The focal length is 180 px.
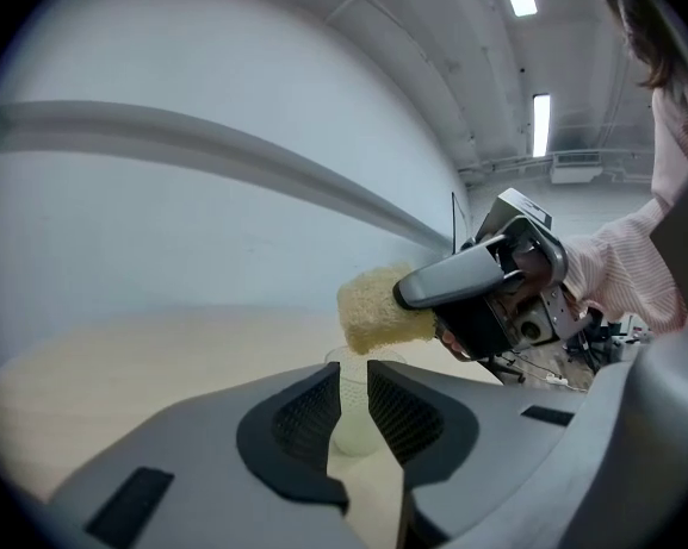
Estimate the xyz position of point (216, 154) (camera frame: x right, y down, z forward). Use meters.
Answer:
(-0.562, -0.516, 0.608)

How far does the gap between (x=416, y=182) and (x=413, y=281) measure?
5.536 feet

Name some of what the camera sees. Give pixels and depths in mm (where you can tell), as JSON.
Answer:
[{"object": "clear plastic cup", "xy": [353, 425]}, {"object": "yellow sponge", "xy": [373, 309], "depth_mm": 128}]

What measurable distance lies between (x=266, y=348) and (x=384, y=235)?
1228 millimetres

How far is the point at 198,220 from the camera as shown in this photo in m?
0.608

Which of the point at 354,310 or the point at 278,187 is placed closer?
the point at 354,310

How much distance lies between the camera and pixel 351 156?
3.041 ft

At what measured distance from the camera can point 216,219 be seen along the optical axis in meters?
0.656

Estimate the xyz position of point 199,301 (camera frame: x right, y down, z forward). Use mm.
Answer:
(-583, 111, 624)

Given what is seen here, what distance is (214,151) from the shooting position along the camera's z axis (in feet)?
1.960

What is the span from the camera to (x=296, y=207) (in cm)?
89.3

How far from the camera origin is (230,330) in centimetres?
44.5

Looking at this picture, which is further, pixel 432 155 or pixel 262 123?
pixel 432 155

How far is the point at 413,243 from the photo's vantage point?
66.62 inches

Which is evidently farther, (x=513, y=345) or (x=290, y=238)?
(x=290, y=238)

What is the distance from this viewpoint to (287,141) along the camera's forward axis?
68.0 centimetres

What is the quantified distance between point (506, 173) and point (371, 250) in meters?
3.030

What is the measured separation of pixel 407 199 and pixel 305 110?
96.8 cm
